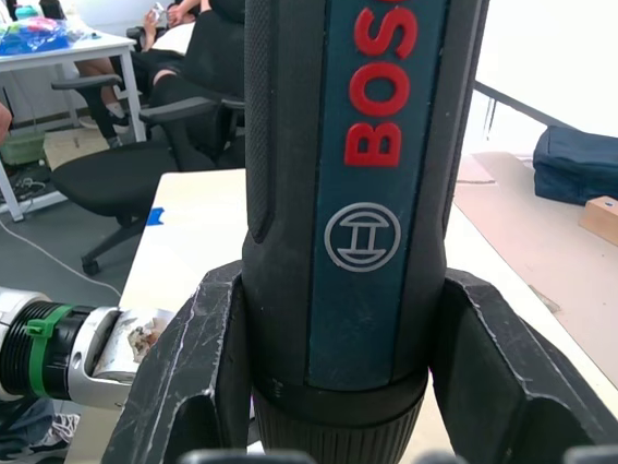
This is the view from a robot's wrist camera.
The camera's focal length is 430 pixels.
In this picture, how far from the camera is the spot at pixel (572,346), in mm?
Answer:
353 mm.
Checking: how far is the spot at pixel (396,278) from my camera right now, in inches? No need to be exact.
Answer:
3 in.
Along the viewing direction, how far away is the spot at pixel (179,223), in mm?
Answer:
511 mm.
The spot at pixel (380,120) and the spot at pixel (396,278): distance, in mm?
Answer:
25 mm.
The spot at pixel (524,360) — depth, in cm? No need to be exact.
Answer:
6 cm.
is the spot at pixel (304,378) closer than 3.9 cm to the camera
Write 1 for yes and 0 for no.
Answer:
0
